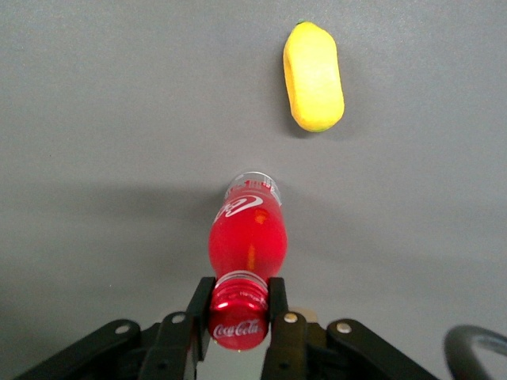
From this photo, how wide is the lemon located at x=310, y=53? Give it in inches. 1.7 inches
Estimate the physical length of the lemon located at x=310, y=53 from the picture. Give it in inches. 3.3 inches
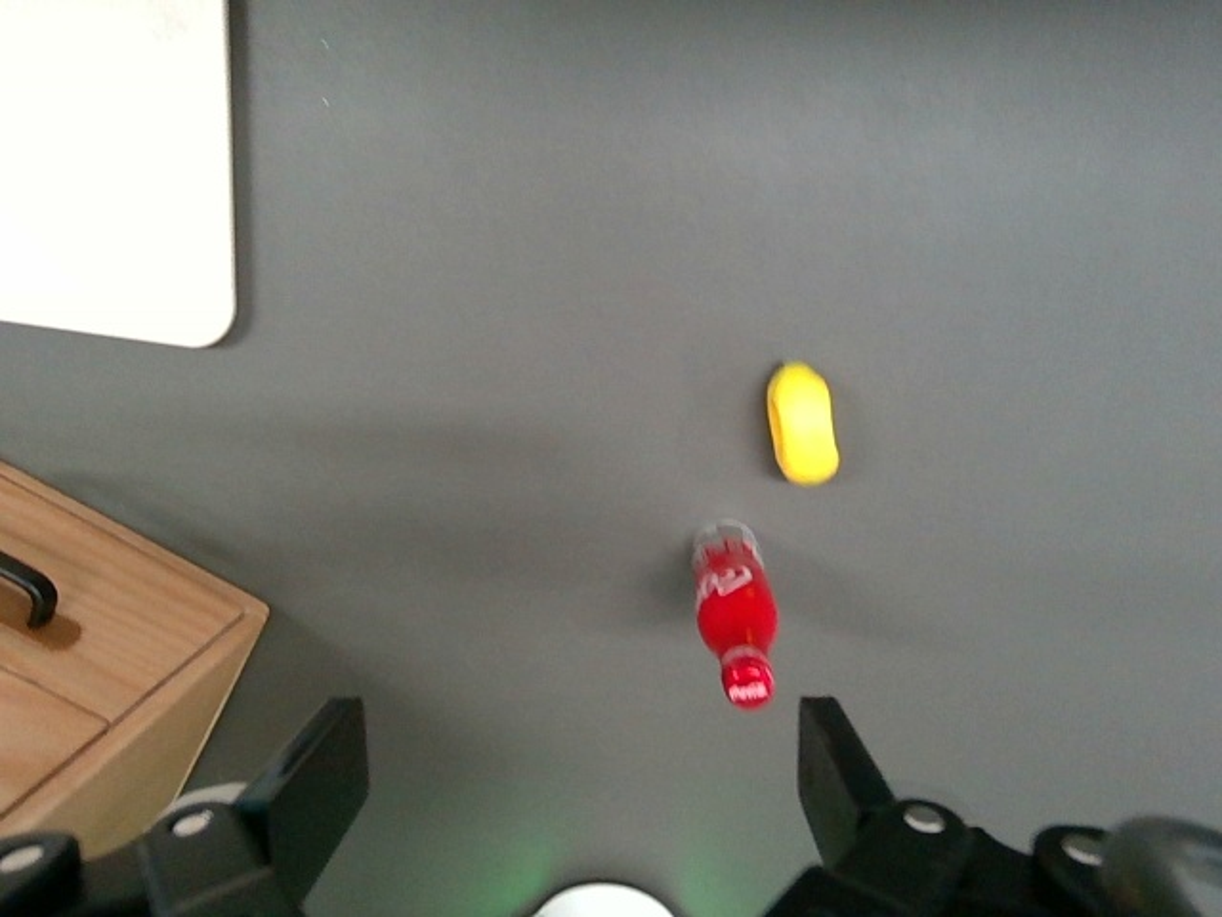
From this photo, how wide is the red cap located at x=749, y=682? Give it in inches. 1.1 inches
